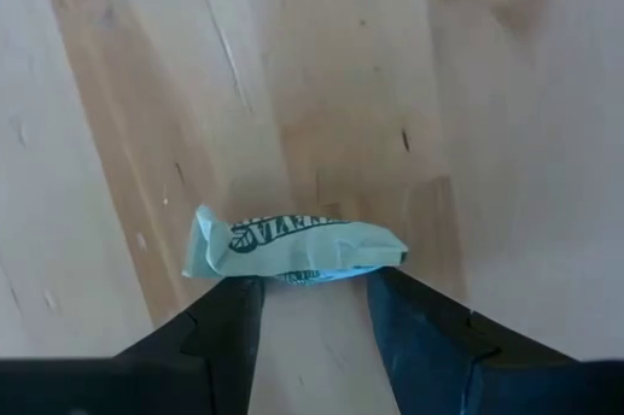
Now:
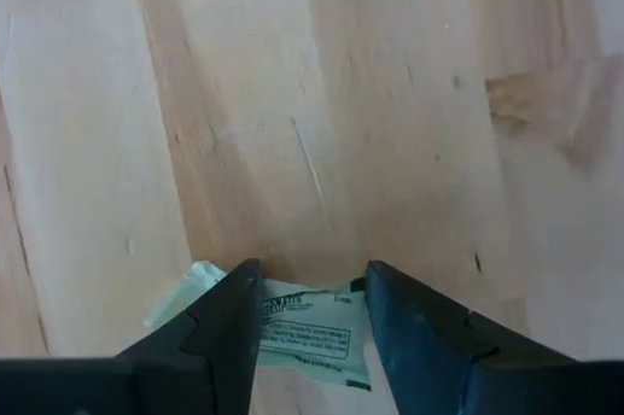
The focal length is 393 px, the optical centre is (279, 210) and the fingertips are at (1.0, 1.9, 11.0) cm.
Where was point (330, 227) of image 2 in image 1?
[248, 112]
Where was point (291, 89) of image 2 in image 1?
out of view
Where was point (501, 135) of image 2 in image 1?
out of view
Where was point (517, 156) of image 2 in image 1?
[450, 22]
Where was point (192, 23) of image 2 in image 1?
out of view
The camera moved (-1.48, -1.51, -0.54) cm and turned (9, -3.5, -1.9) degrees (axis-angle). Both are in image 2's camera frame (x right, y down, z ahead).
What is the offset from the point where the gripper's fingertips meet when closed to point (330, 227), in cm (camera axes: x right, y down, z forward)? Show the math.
In image 1: (248, 112)
Lens distortion: small
Corrected for the turn = (248, 112) rotated by (-9, 3.5, 1.9) degrees = (275, 175)
Parallax in x = 275 - 330 = -55 px
Pixels from centre = 275 - 279 = -4 px
Depth = (focal length * move right - pixels from centre * move ahead) / parallax = (393 * (-1.48) - (-4) * (-0.54)) / (-55) = (-581.64 - 2.16) / (-55) = -583.8 / (-55) = 10.6 cm
Right of the camera = (x - centre x) * depth / focal length = (330 - 279) * 10.6 / 393 = 1.4 cm
Down from the camera = (y - centre y) * depth / focal length = (227 - 210) * 10.6 / 393 = 0.5 cm
From the fingertips = (right, down, depth) - fingertips = (1.4, 0.5, 10.6) - (1.0, 1.9, 11.0) = (0.4, -1.4, -0.4) cm
Between the fingers? maybe
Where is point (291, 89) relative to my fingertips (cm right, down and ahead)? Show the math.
In image 1: out of view, so can't triangulate
Estimated depth: about 10.3 cm
Right of the camera = (x - centre x) * depth / focal length = (291 - 279) * 10.3 / 393 = 0.3 cm
Down from the camera = (y - centre y) * depth / focal length = (89 - 210) * 10.3 / 393 = -3.2 cm
From the fingertips = (right, down, depth) - fingertips = (0.3, -3.2, 10.3) - (1.0, 1.9, 11.0) = (-0.7, -5.1, -0.7) cm
Between the fingers? no
